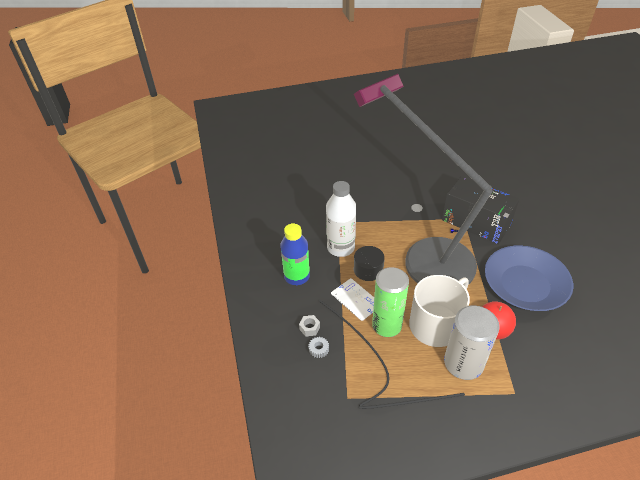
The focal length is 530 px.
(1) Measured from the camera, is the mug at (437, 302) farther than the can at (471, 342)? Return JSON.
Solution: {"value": true}
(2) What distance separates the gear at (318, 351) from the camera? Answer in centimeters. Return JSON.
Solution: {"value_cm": 89.5}
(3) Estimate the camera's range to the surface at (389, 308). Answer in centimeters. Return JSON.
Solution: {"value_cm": 85.9}
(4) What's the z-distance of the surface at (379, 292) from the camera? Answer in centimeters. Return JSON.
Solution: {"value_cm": 84.5}
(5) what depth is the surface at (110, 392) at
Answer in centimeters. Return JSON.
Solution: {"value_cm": 172.6}
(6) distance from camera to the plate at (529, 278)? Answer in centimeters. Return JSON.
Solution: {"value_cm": 100.2}
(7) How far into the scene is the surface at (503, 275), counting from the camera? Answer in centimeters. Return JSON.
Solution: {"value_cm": 100.9}
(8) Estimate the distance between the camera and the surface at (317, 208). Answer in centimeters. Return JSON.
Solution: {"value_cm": 115.7}
